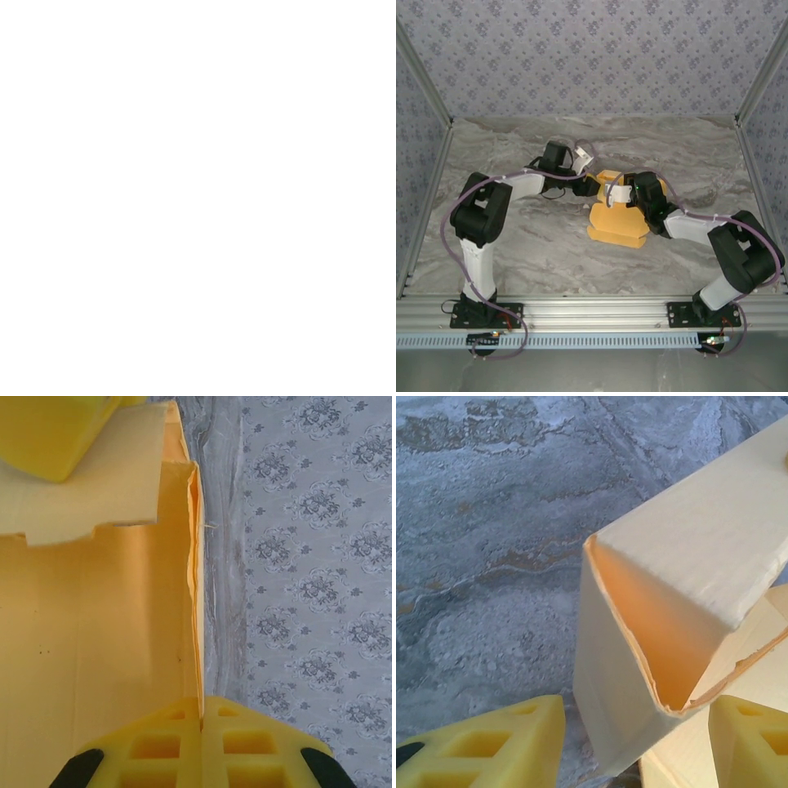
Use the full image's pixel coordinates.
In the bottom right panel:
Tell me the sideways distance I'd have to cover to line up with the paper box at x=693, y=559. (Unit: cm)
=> Right: 1.2 centimeters.
